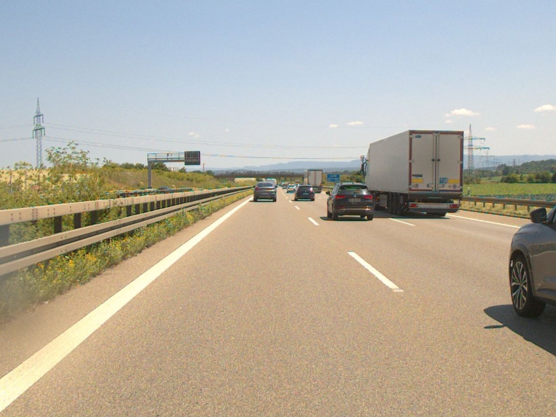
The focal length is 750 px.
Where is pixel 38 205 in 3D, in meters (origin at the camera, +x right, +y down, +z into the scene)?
(-4.18, -0.04, 13.17)

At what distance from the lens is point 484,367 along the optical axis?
644 centimetres

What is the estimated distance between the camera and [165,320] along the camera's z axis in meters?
8.57

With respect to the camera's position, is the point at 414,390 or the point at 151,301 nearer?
the point at 414,390

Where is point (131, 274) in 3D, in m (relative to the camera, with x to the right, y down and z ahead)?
(-2.50, 1.07, 12.87)

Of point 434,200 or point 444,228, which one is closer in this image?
point 444,228

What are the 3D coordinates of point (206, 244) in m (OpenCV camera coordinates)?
(-1.81, 0.88, 19.22)

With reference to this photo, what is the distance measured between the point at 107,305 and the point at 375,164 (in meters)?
37.4

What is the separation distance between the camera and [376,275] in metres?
12.8

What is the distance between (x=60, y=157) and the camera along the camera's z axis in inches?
609

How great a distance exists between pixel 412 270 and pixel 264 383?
811 centimetres

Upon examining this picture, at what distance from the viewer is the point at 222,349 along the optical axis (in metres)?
7.09

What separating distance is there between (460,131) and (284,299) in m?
26.1

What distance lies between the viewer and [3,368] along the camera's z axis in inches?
251

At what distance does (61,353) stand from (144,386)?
1.45 metres

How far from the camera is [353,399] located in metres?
5.42

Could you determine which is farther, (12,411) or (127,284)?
(127,284)

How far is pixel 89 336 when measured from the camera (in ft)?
25.5

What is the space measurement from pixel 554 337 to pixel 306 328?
2571mm

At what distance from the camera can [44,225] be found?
432 inches

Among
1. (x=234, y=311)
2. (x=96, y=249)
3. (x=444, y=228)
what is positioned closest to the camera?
(x=234, y=311)

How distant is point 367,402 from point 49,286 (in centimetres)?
558

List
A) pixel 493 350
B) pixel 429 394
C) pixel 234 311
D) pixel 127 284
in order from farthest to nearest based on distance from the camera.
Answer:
pixel 127 284
pixel 234 311
pixel 493 350
pixel 429 394
